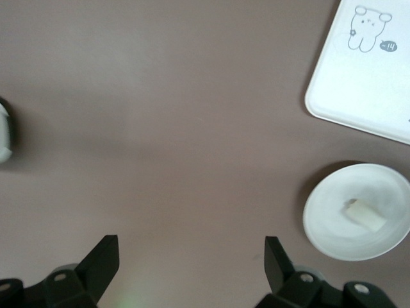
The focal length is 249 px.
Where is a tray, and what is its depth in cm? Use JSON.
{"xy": [365, 89], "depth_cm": 42.7}
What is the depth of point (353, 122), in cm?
44.3
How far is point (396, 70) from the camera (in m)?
0.416
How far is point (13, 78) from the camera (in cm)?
47.2
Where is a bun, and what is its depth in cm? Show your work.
Pixel: (366, 214)
Edges: (359, 224), (370, 207)
Apparent size = √((370 - 359)² + (224 - 207)²) = 20 px
Actual size ≈ 3.7 cm
Depth = focal length · actual size / apparent size = 249 · 3.7 / 20 = 46.1 cm
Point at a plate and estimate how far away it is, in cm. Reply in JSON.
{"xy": [333, 224], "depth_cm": 49.2}
